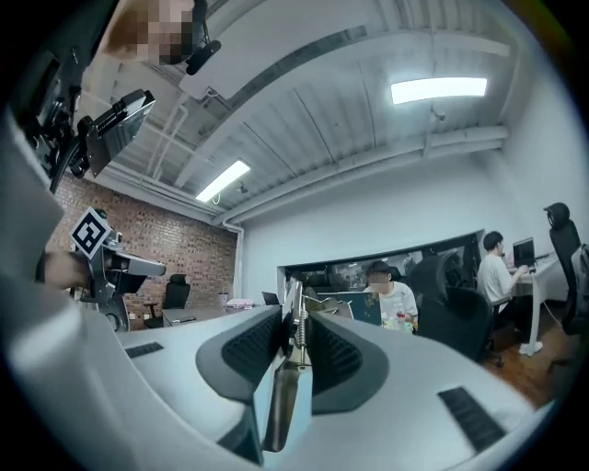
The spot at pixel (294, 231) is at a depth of 245.1 centimeters.
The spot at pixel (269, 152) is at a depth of 177.7 centimeters.
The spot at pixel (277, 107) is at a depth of 119.1 centimeters.
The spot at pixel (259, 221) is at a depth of 295.6 centimeters.
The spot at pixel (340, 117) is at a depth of 131.2 centimeters.
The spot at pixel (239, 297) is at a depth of 244.9 centimeters.
